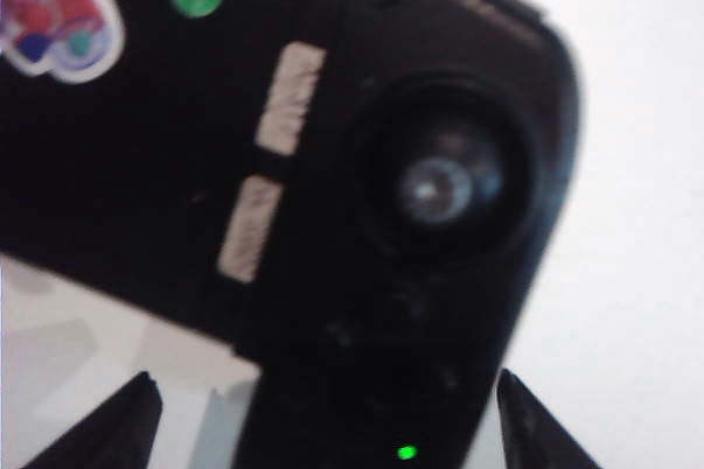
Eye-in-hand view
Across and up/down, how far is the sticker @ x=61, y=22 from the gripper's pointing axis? Left: 4.6 centimeters and up: 5.8 centimeters.
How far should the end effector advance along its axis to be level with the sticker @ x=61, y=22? 2.8 centimeters.
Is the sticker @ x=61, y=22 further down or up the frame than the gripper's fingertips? Up.
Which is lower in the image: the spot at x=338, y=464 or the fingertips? The spot at x=338, y=464.
